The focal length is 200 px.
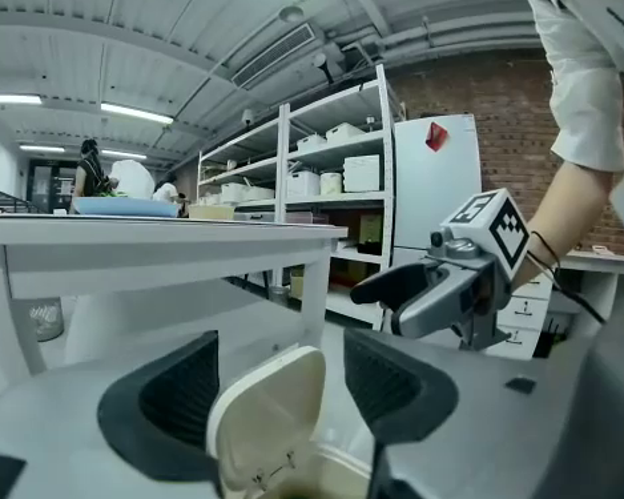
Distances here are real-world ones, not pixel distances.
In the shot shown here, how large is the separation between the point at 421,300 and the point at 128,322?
49.2cm

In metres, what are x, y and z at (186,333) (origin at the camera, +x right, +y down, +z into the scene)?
(-0.232, 0.167, 0.325)

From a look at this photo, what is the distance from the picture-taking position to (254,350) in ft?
1.13

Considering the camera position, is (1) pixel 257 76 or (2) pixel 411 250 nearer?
(2) pixel 411 250

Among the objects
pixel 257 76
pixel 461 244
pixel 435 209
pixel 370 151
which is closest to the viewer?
pixel 461 244

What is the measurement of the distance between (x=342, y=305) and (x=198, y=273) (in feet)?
4.86

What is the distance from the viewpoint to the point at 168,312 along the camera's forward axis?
38.7 centimetres

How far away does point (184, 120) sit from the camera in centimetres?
310.9

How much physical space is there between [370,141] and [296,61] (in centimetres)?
138.8

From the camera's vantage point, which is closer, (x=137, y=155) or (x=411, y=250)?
(x=411, y=250)

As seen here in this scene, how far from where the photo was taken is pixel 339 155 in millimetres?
1645

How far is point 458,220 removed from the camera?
21.1 centimetres

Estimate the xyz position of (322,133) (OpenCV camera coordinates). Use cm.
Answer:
(15.4, -131.5, 208.4)

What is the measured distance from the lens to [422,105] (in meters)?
1.57

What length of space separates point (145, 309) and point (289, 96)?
116.00 inches

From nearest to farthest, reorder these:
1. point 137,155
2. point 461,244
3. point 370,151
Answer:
1. point 461,244
2. point 370,151
3. point 137,155

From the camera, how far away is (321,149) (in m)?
1.54

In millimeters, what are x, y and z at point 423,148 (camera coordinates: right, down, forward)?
(735, -625, 1137)

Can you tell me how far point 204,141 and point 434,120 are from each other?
4714mm

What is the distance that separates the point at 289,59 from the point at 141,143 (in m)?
4.66

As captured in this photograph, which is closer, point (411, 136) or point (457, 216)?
point (457, 216)

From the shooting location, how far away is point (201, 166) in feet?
9.45

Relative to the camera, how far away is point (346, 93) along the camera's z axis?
1.33m
